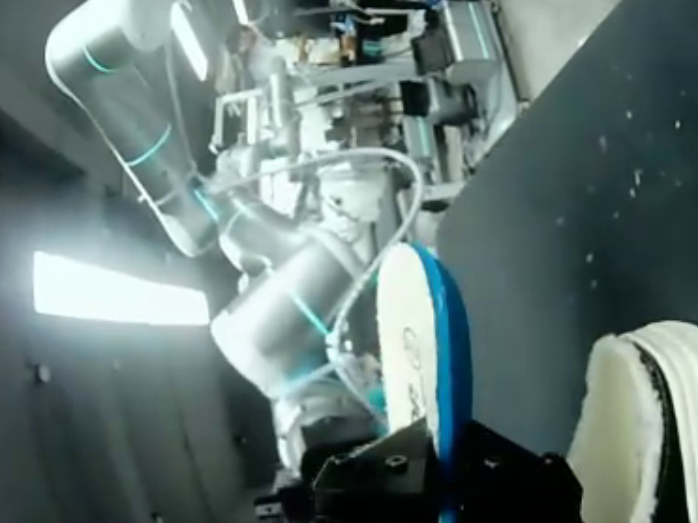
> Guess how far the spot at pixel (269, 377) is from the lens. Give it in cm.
38.8 centimetres
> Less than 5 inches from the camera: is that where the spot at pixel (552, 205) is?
nope
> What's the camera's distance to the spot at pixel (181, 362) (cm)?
406.6 centimetres
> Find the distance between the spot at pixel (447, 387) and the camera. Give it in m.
0.095 metres
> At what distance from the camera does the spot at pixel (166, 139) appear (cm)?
54.5 centimetres
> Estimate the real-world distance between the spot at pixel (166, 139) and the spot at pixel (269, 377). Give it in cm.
39.5 centimetres
